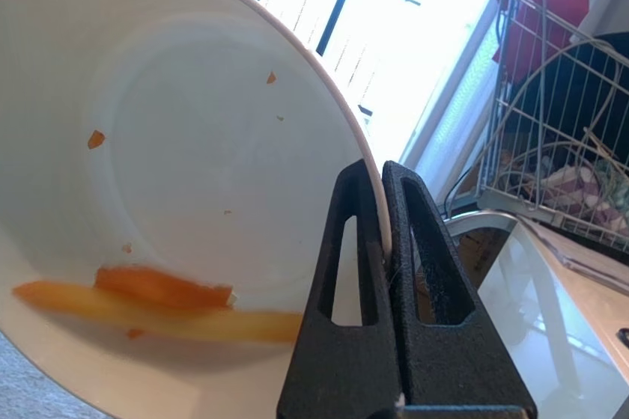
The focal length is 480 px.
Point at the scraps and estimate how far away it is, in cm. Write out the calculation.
Position in the image: (159, 299)
Edge pixels: (96, 272), (229, 303)
Size in the image = √((229 - 96)² + (303 - 272)²) = 137 px
Real size ≈ 4.3 cm
Distance = focal length × real size / size in the image = 480 × 4.3 / 137 = 15.1 cm
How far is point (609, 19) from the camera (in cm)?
121.6
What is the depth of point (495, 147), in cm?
97.0
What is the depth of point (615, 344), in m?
0.497
